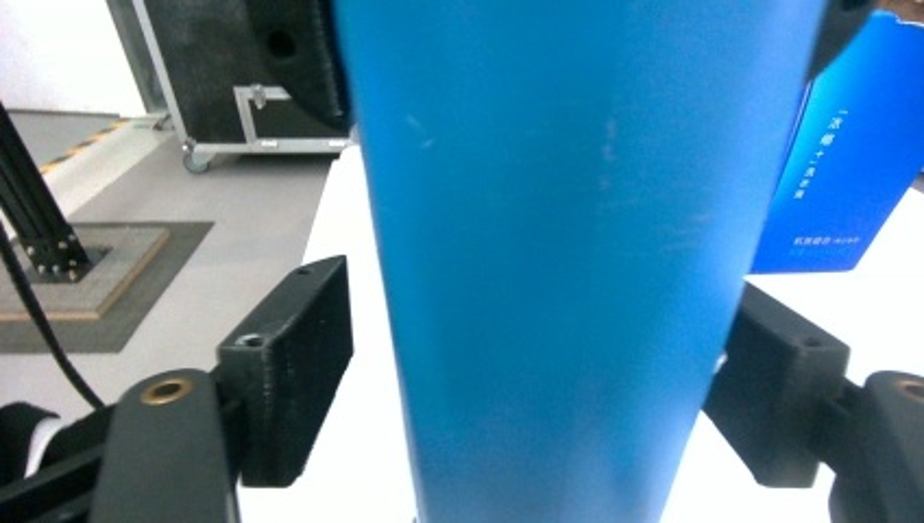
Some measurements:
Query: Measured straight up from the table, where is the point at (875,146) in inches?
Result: 3.6 inches
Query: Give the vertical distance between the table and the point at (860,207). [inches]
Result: 2.0 inches
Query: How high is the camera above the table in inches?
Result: 7.4 inches
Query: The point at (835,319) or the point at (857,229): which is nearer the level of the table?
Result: the point at (835,319)
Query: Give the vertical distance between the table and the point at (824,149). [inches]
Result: 3.5 inches
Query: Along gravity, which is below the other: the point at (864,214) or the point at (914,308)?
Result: the point at (914,308)
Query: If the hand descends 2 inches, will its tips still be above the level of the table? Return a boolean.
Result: true
